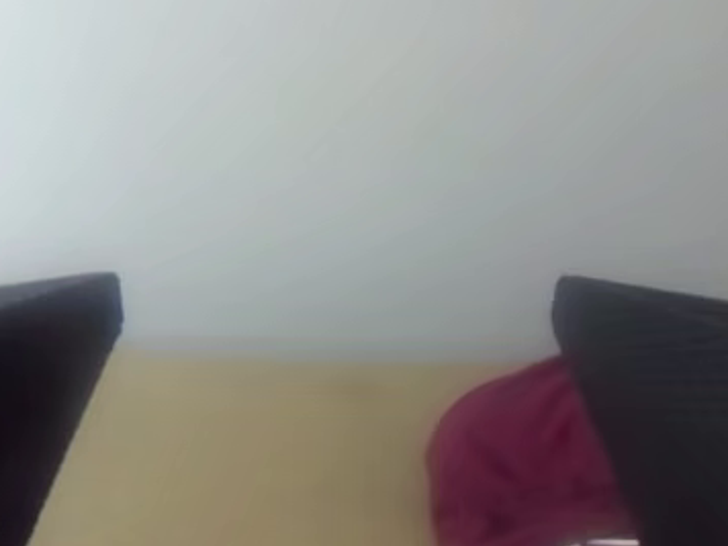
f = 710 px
Does pixel (334, 540) appear deeper in the image than pixel (362, 459)?
No.
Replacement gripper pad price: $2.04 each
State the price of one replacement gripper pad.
One replacement gripper pad costs $2.04.
Give the depth of the red cloth seen at (504, 473) relative to the camera. (in centimetres) Round it.
38cm.
What depth does the camera see pixel (178, 144) at? (in centimetres) Round it.
68cm.
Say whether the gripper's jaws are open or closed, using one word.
Open
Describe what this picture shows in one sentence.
A blurry close-up shows two dark gripper fingers at the sides, with a dark pinkish-red, fabric-like object on a light tan surface in front of a pale grey-white background.
